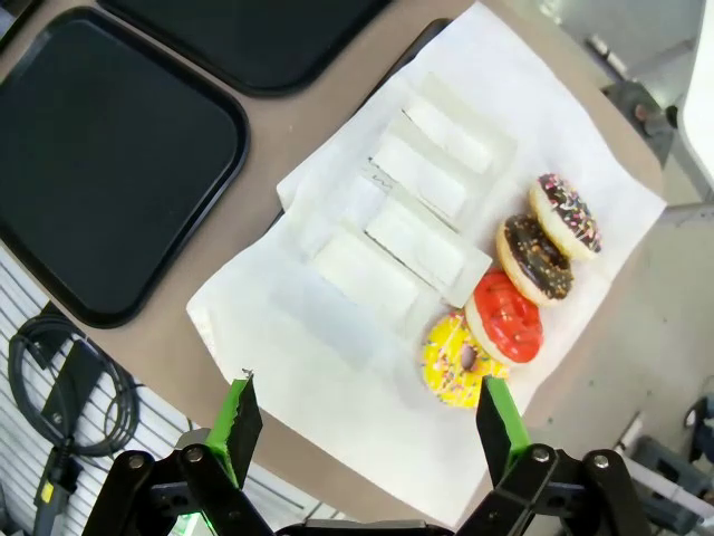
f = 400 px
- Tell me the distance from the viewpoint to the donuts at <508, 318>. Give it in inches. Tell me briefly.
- The donuts at <508, 318> sits about 12.9 inches away.
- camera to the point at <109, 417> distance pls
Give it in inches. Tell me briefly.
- The depth is 19.0 inches.
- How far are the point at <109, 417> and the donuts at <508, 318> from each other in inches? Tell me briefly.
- Roughly 21.2 inches in a straight line.
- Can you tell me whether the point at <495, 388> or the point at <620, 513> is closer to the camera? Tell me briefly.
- The point at <620, 513>, I think.
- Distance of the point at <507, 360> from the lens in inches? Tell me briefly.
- The depth is 12.8 inches.
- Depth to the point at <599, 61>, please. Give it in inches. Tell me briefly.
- I'd estimate 55.1 inches.
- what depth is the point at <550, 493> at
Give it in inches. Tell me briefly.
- The depth is 3.3 inches.
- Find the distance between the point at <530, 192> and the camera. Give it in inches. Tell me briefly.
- 14.1 inches.
